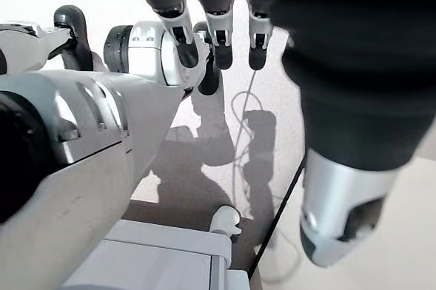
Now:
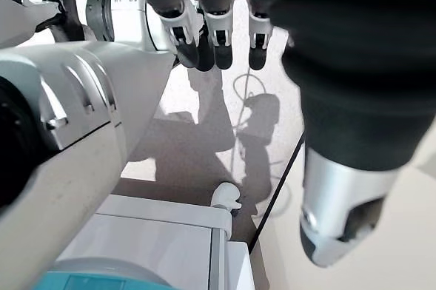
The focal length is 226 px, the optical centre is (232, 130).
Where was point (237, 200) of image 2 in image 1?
[236, 225]
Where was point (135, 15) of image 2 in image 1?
[150, 52]
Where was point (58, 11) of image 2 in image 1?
[70, 37]
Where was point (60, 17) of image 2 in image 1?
[71, 42]
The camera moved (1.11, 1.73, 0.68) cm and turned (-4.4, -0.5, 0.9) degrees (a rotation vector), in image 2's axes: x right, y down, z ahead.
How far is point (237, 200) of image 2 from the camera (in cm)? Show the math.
In image 1: (236, 225)
Lens distortion: small
Corrected for the turn = (236, 225) rotated by (4.4, 0.5, -0.9) degrees = (239, 205)
Shift in y = 205 - 200 = 5 px, too small to triangulate
Depth ≈ 81.6 cm
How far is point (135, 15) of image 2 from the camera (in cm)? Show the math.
In image 1: (150, 52)
Lens distortion: small
Corrected for the turn = (150, 52) rotated by (4.4, 0.5, -0.9) degrees = (148, 34)
Shift in y = 34 - 15 = 19 px
Pixels from centre = 34 - 130 = -96 px
Depth = (focal length · move down - pixels from centre · move ahead) / shift = (226 · 1.73 - (-96) · 0.68) / 19 = (390.98 - (-65.28)) / 19 = 456.26 / 19 = 24.0 cm
